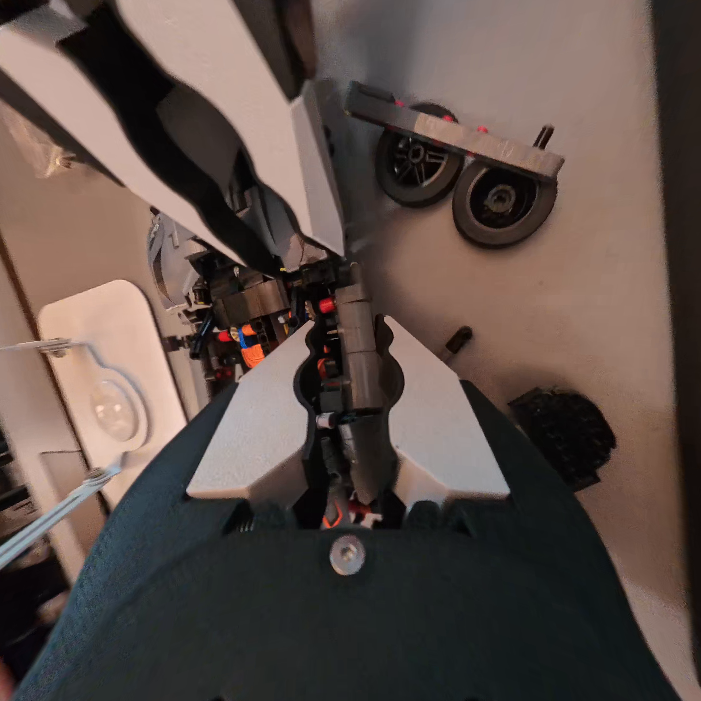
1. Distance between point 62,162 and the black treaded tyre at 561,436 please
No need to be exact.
15 inches.
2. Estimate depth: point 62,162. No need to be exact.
9 inches.
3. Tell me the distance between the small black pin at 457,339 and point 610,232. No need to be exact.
3 inches.
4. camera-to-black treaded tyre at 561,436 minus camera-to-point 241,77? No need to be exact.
3 inches.
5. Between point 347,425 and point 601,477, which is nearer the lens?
Point 347,425.
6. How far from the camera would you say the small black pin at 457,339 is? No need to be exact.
6 inches.
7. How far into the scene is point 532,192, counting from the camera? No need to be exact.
5 inches.
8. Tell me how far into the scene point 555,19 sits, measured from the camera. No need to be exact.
5 inches.
